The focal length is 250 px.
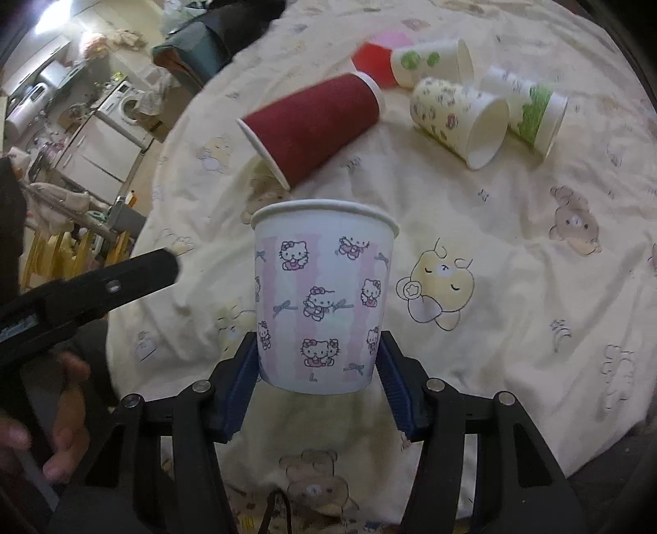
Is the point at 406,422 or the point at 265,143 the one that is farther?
the point at 265,143

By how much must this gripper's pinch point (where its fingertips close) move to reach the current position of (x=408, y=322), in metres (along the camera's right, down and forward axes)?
(0.054, -0.006, 0.019)

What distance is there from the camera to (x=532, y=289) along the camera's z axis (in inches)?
4.86

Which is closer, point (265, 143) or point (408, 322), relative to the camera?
point (408, 322)

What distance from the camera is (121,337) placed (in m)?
0.198

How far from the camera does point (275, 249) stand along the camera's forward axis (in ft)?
0.290

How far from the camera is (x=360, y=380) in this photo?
0.094 m

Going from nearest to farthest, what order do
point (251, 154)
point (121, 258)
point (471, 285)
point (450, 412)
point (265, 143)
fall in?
point (450, 412)
point (471, 285)
point (265, 143)
point (251, 154)
point (121, 258)

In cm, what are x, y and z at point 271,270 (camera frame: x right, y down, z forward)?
(-1.7, -0.1, 9.0)

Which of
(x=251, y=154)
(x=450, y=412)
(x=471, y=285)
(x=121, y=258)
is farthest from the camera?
(x=121, y=258)

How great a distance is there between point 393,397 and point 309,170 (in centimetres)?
19.9

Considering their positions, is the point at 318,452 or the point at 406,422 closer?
the point at 406,422

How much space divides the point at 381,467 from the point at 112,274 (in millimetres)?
180

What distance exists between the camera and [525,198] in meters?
0.148

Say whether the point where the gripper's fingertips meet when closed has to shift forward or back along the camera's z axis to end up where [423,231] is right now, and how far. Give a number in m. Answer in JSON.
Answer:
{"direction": "forward", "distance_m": 0.038}

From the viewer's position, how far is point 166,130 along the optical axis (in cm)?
80.9

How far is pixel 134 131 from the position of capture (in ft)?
5.894

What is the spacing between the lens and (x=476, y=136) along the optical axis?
14.2 cm

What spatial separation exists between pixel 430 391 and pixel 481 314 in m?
0.088

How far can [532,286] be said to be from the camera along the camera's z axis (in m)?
0.124

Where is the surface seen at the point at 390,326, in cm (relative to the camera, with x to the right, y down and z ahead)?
(4.5, 3.3, 15.2)

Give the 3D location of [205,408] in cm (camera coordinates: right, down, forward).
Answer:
(-3.6, 4.3, 6.6)

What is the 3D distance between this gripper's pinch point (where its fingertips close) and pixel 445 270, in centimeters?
8.9

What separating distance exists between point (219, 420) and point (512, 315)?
6.48 inches

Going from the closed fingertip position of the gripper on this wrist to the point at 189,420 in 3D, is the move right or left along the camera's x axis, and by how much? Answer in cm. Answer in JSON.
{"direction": "left", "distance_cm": 3.8}

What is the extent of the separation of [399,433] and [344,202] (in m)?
0.135

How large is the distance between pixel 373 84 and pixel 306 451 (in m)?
0.309
